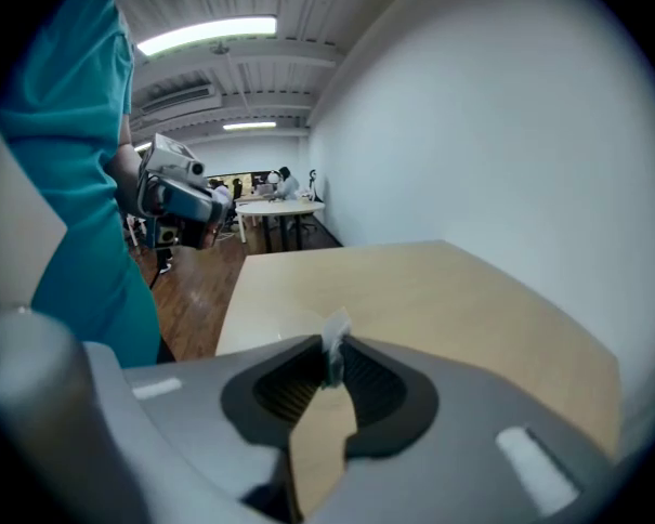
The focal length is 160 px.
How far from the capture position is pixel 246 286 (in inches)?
16.43

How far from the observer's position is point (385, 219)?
1.331m

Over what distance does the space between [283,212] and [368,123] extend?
4.018 ft

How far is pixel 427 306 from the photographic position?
35.3cm

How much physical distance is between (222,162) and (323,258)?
18.848ft

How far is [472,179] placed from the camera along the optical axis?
56.7cm

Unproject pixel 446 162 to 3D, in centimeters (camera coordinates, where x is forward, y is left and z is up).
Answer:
(68.1, -64.7, 54.1)

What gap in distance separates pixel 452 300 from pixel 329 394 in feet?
1.255

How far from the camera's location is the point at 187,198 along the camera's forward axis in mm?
142

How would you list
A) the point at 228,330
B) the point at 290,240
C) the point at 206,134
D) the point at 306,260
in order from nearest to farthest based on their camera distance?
the point at 228,330 < the point at 306,260 < the point at 290,240 < the point at 206,134

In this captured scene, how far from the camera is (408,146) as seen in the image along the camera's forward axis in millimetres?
912

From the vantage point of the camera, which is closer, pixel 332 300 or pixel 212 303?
pixel 332 300

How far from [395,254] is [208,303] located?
65.51 inches

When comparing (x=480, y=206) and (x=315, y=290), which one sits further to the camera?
(x=480, y=206)

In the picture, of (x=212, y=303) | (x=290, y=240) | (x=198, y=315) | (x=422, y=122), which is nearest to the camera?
(x=422, y=122)

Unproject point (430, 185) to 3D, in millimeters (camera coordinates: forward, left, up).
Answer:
(828, -620, 462)

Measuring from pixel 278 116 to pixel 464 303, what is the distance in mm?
5910

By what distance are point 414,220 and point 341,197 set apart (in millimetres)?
1416

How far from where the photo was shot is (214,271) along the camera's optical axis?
6.188 ft

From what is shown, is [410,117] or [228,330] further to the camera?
[410,117]

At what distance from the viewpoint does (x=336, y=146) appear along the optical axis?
216.3 cm

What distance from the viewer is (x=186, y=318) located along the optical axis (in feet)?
3.790

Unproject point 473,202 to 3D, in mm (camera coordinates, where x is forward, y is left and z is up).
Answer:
(593, -700, 282)
